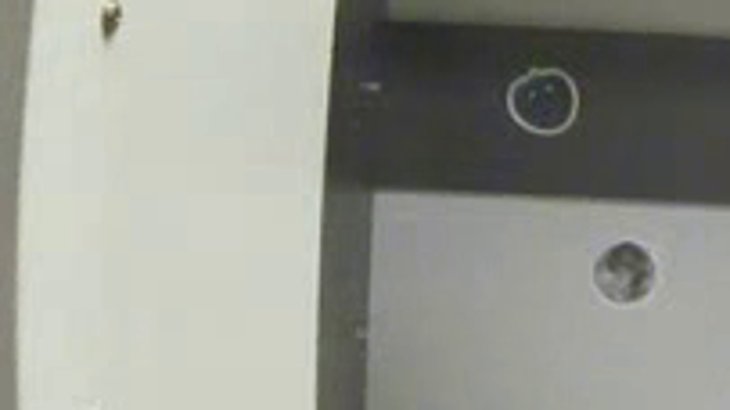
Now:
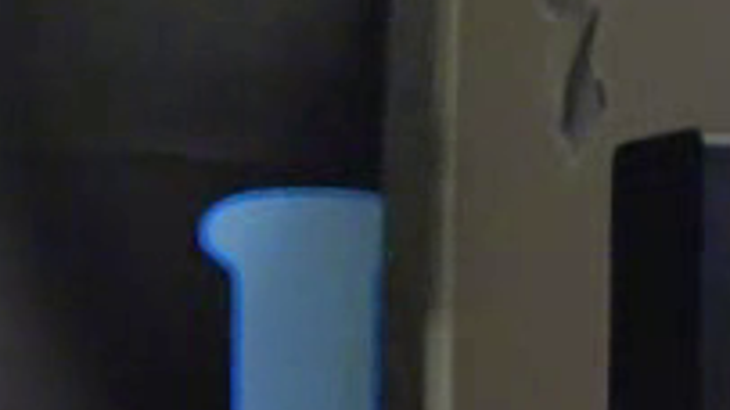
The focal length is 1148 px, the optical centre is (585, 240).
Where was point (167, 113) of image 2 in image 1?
hidden
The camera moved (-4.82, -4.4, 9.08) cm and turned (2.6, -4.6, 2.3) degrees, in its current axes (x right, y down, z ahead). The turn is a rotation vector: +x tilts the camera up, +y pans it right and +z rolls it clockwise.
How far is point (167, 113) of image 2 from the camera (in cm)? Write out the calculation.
Same point in image 1: hidden, so can't triangulate
Estimated depth ~ 84.9 cm
